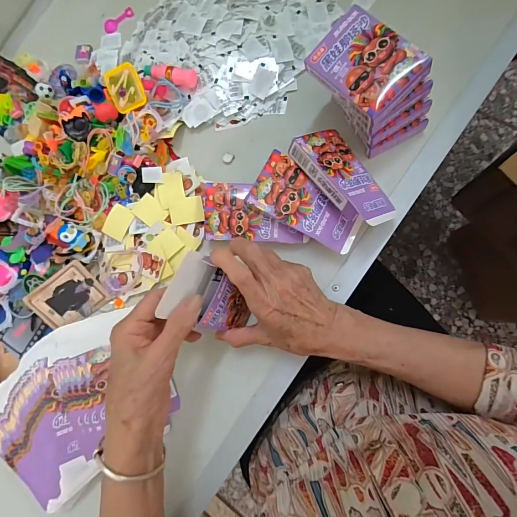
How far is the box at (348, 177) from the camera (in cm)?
33.3
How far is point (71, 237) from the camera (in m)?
0.39
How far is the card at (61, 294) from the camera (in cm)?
39.6
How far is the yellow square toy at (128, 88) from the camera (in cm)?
38.6
